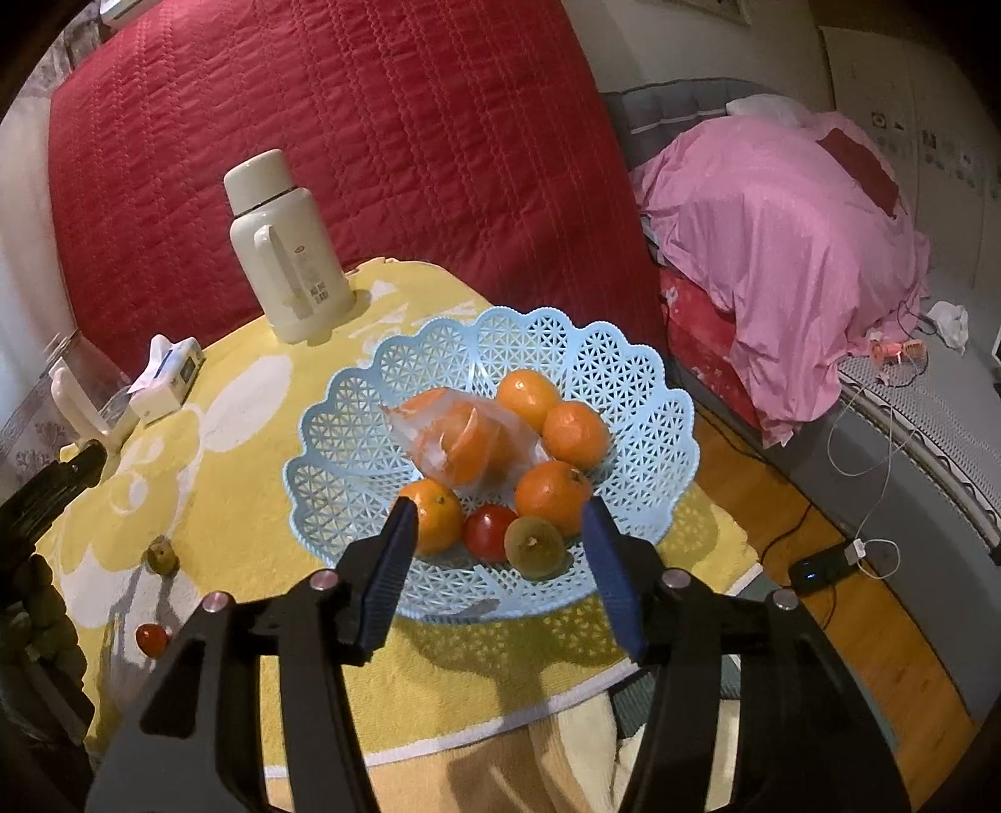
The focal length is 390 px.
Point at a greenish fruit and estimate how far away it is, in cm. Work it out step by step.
Position in the image: (533, 546)
Endpoints: (508, 560), (562, 536)
Size in the image = sqrt((562 - 508)**2 + (560 - 536)**2) = 59 px
Actual size ~ 2.5 cm
Distance = focal length * actual size / size in the image = 390 * 2.5 / 59 = 16.5 cm
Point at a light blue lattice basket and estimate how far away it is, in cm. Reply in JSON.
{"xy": [626, 369], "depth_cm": 22.9}
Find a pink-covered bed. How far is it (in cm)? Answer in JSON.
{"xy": [782, 232], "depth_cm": 63.9}
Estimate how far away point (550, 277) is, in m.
1.019
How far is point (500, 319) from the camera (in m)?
0.271
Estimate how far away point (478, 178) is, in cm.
87.2
